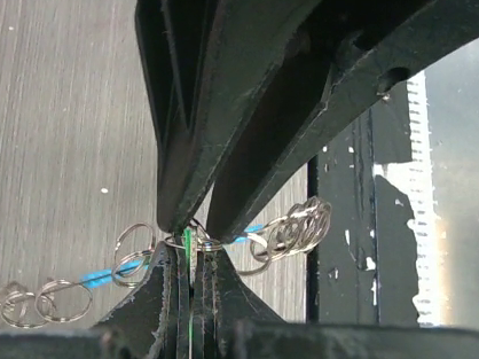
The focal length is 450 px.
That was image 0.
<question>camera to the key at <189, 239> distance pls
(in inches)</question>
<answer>5.6 inches.</answer>
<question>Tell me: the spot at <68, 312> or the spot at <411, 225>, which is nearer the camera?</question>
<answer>The spot at <68, 312>.</answer>
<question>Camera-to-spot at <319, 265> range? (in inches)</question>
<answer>16.7 inches.</answer>
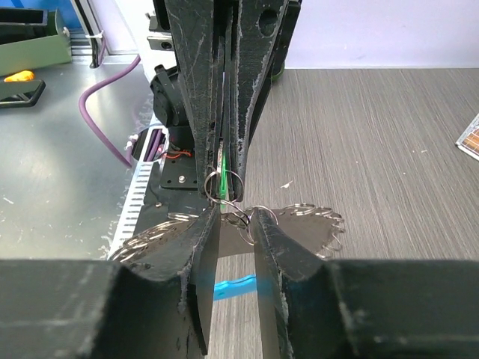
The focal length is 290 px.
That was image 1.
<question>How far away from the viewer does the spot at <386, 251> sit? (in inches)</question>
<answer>14.9 inches.</answer>
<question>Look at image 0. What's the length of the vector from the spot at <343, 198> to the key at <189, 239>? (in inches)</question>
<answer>12.9 inches.</answer>
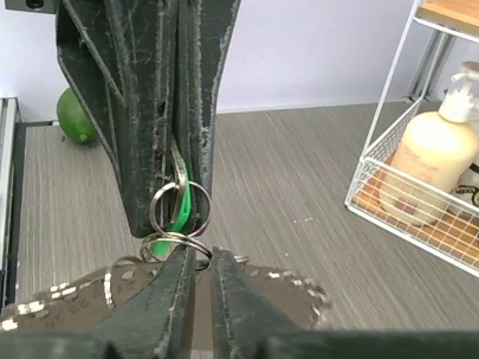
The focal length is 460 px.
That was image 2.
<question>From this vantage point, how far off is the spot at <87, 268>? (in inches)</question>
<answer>18.4 inches.</answer>
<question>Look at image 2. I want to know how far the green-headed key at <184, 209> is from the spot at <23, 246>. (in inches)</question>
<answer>16.2 inches.</answer>
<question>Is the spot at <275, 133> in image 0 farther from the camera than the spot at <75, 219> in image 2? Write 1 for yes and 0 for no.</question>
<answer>0</answer>
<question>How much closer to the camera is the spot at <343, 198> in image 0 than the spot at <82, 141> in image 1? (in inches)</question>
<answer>2.8 inches.</answer>
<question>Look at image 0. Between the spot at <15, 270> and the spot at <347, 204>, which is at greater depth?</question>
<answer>The spot at <347, 204>.</answer>
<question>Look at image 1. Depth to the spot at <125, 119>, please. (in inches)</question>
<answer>21.7 inches.</answer>
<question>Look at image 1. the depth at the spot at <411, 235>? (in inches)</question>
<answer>15.4 inches.</answer>
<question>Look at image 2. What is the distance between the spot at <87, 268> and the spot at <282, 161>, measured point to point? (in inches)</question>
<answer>12.1 inches.</answer>
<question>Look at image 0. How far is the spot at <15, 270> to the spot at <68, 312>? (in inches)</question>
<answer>2.2 inches.</answer>
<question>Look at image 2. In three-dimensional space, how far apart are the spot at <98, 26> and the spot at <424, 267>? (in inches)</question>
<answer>19.0 inches.</answer>
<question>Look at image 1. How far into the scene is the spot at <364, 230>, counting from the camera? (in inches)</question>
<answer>15.7 inches.</answer>
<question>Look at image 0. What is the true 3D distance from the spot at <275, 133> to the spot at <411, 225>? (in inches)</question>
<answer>14.6 inches.</answer>
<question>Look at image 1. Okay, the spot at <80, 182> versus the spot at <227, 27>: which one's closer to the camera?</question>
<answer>The spot at <227, 27>.</answer>
